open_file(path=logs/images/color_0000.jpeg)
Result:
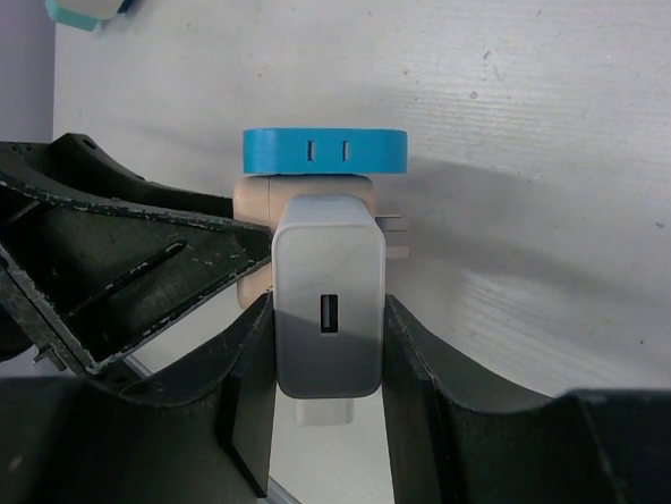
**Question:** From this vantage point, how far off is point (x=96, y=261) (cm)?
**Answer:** 16.6 cm

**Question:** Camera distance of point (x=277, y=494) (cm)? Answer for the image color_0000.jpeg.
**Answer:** 33.4 cm

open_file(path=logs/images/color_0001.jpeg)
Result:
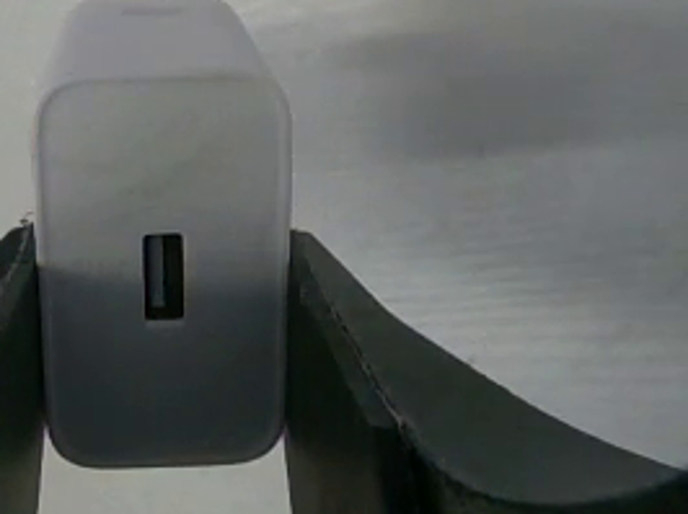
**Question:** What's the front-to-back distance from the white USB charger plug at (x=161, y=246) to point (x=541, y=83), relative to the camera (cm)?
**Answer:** 7.0 cm

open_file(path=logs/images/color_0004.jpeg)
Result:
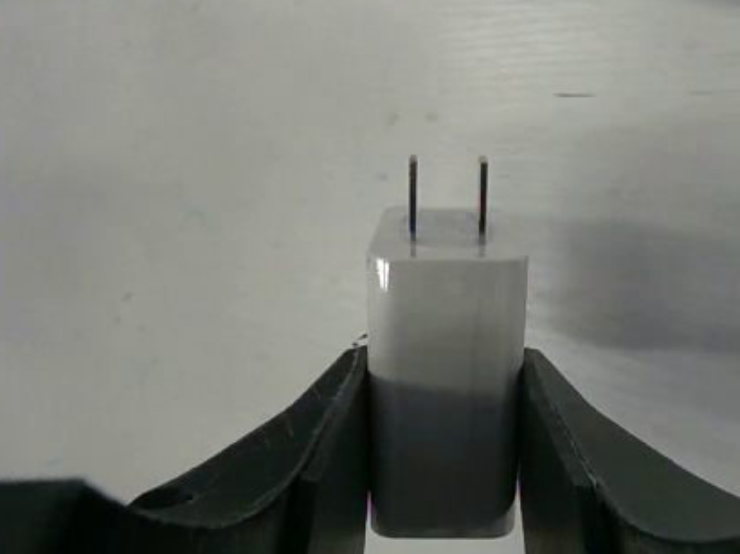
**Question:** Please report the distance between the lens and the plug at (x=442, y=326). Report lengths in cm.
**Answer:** 12.1 cm

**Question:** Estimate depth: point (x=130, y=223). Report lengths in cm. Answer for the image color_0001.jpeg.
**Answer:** 12.1 cm

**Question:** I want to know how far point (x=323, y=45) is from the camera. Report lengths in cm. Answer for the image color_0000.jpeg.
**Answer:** 27.4 cm

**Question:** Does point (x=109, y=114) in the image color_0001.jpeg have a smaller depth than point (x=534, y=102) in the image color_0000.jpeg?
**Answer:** yes

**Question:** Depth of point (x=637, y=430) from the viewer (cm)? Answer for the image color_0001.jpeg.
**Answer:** 20.2 cm

